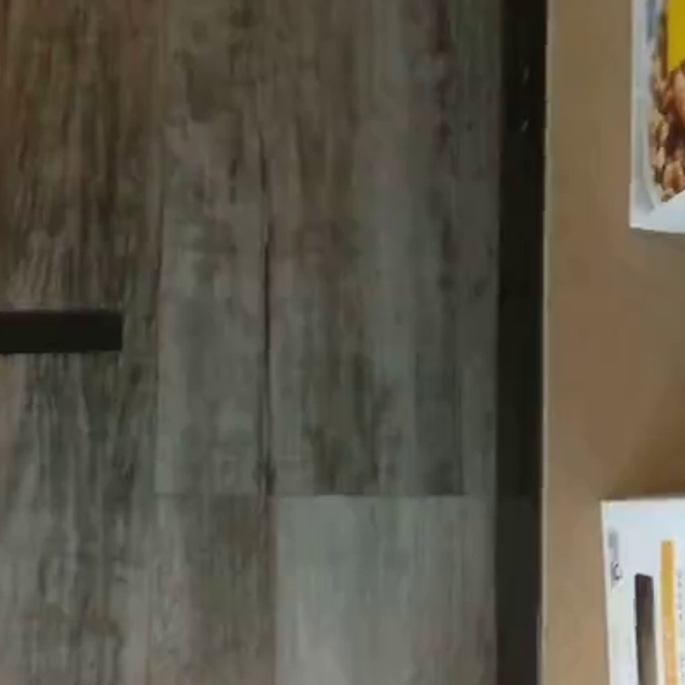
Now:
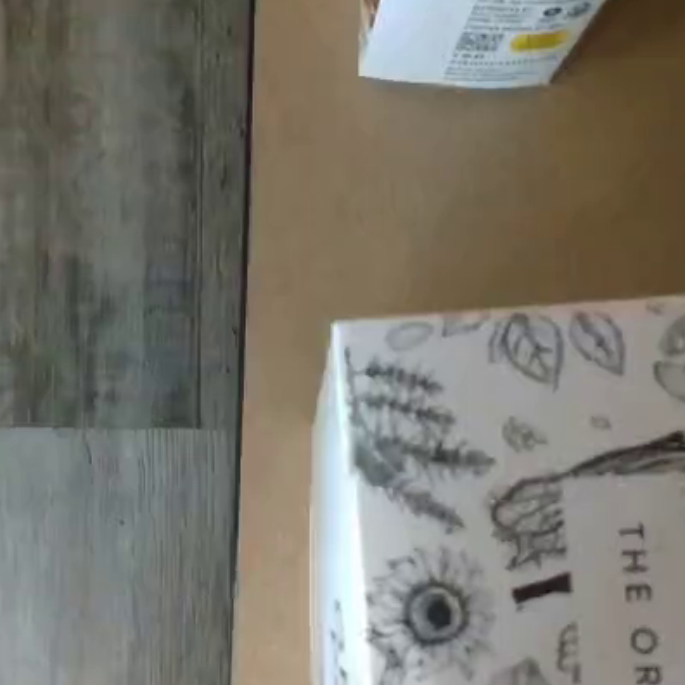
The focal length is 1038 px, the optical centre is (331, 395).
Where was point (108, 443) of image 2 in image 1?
[389, 508]
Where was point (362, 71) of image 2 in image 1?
[634, 224]
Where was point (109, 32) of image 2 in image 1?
[383, 172]
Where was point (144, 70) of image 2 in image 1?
[411, 203]
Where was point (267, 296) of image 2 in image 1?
[561, 401]
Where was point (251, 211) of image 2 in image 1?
[546, 334]
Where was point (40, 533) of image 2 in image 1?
[338, 582]
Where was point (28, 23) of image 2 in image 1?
[319, 166]
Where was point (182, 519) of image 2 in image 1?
[450, 571]
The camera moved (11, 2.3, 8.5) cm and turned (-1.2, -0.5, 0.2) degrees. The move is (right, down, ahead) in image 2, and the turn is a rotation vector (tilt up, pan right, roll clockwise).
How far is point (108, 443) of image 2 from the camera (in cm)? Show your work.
Match in image 1: (389, 508)
Lens distortion: small
With the camera's turn undone = (389, 508) rotated by (1.2, 0.5, -0.2) degrees = (398, 486)
Shift in x = 398 − 108 = 290 px
Pixels from centre = 398 − 331 = 67 px
Depth = (focal length × move right − pixels from centre × move ahead) ÷ shift = (1038 × 11 − 67 × 8.5) ÷ 290 = (11418 − 569.5) ÷ 290 = 10848.5 ÷ 290 = 37.4 cm
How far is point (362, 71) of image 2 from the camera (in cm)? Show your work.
Match in image 1: (634, 224)
Lens distortion: small
With the camera's turn undone = (634, 224) rotated by (1.2, 0.5, -0.2) degrees = (644, 200)
Shift in x = 644 − 362 = 282 px
Pixels from centre = 644 − 331 = 313 px
Depth = (focal length × move right − pixels from centre × move ahead) ÷ shift = (1038 × 11 − 313 × 8.5) ÷ 282 = (11418 − 2660.5) ÷ 282 = 8757.5 ÷ 282 = 31.1 cm
